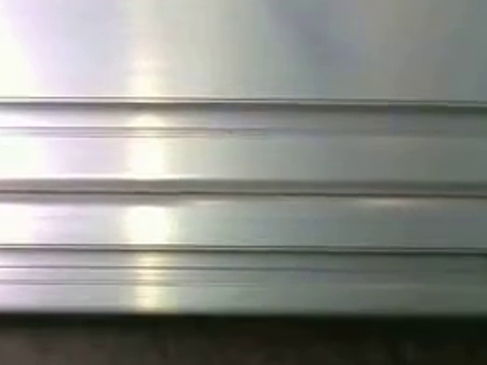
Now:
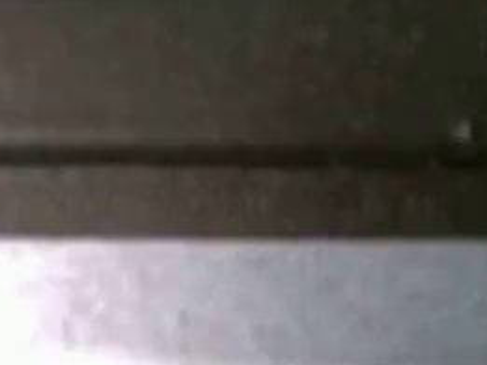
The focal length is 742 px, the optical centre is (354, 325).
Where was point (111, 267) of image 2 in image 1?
out of view
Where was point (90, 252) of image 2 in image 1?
out of view
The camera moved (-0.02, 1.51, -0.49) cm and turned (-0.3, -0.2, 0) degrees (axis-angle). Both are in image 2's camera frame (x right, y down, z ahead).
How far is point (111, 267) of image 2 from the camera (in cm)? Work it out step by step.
Match in image 1: out of view, so can't triangulate
Depth ≈ 3.5 cm
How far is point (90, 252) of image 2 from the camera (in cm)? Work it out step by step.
Match in image 1: out of view, so can't triangulate
Depth ≈ 3.5 cm
